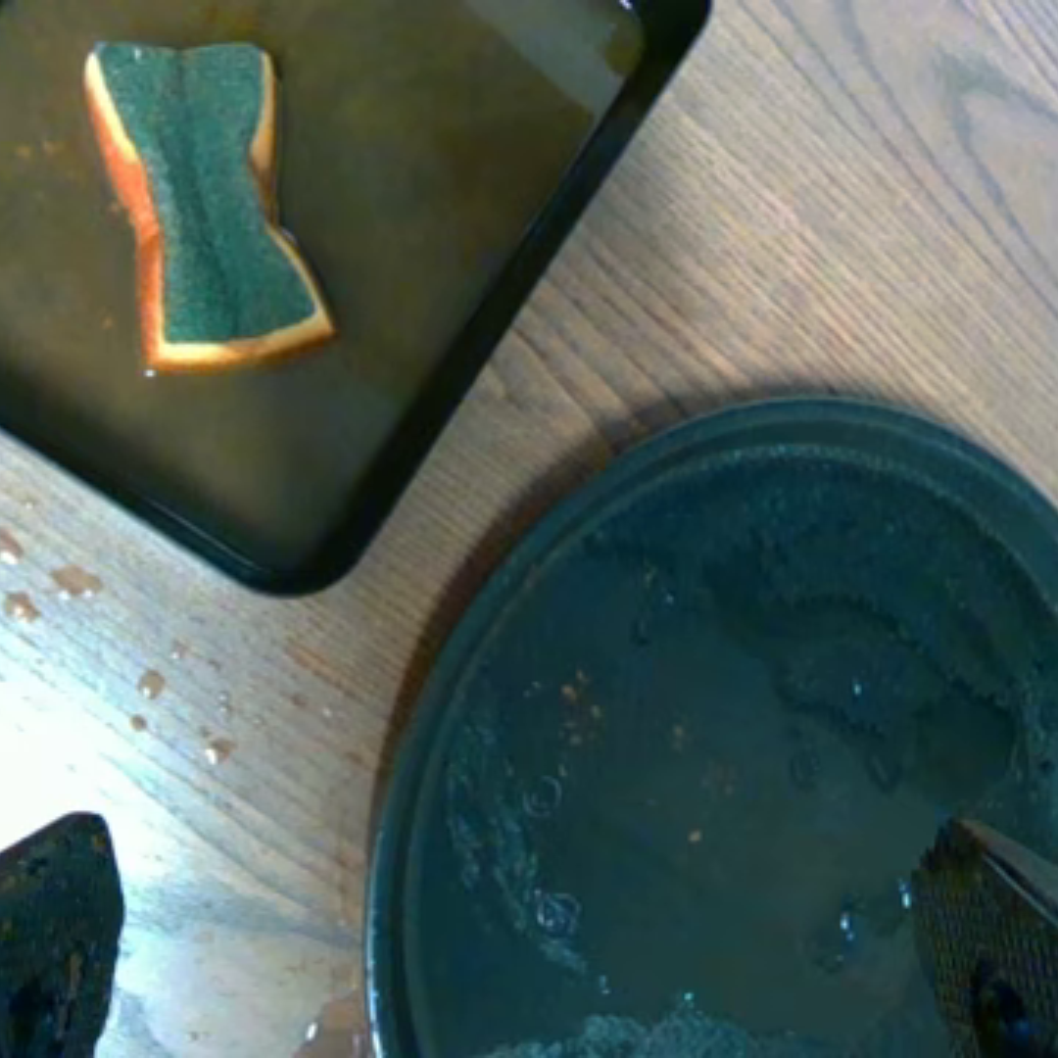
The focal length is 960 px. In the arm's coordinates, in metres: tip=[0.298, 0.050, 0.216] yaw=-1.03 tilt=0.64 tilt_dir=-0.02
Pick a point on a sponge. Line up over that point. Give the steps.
Sponge: pixel (180, 104)
Spot straight below the gripper: (251, 686)
Error right in the picture ≈ -0.030 m
Error up in the picture ≈ 0.170 m
Picture right, in the arm's axes = (cos(yaw), sin(yaw)) = (cos(-1.03), sin(-1.03)) = (0.515, -0.857)
Picture up, in the arm's axes = (-sin(yaw), cos(yaw)) = (0.857, 0.515)
Move = error right × picture right + error up × picture up = -0.030 × (0.515, -0.857) + 0.170 × (0.857, 0.515) = (0.130, 0.113) m
Target = tip + move = (0.298, 0.050) + (0.130, 0.113) = (0.428, 0.163) m
Distance to move = √(0.130² + 0.113²) = 0.172 m
Lined up already (within 0.02 m)? 0.172 ≥ 0.02, so no
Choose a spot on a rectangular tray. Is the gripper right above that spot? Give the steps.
Rectangular tray: pixel (448, 136)
Spot straight below the gripper: (251, 686)
Error right in the picture ≈ 0.059 m
Error up in the picture ≈ 0.190 m
Picture right, in the arm's axes = (cos(yaw), sin(yaw)) = (cos(-1.03), sin(-1.03)) = (0.515, -0.857)
Picture up, in the arm's axes = (-sin(yaw), cos(yaw)) = (0.857, 0.515)
Move = error right × picture right + error up × picture up = 0.059 × (0.515, -0.857) + 0.190 × (0.857, 0.515) = (0.193, 0.047) m
Target = tip + move = (0.298, 0.050) + (0.193, 0.047) = (0.491, 0.097) m
Distance to move = √(0.193² + 0.047²) = 0.199 m
Lined up (within 0.02 m)? 0.199 ≥ 0.02, so no
